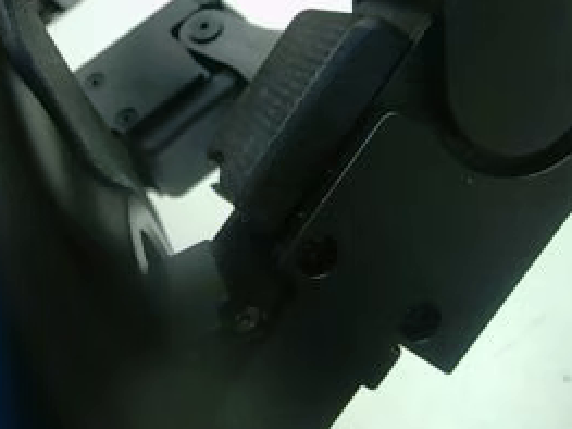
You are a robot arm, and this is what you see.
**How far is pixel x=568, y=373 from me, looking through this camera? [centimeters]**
22.1 centimeters.

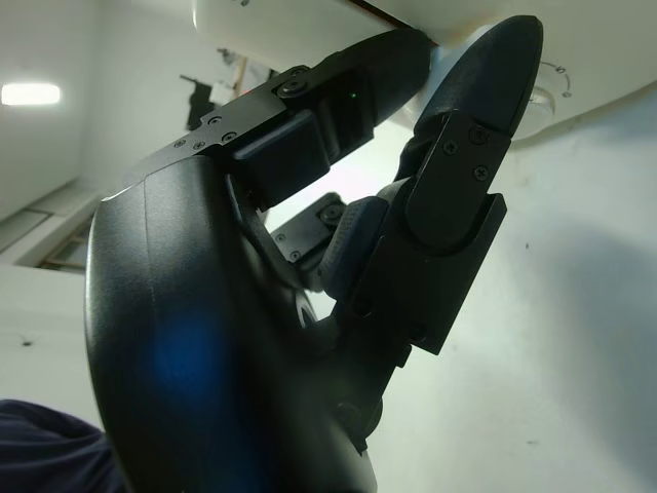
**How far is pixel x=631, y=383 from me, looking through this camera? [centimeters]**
10.6 centimeters.

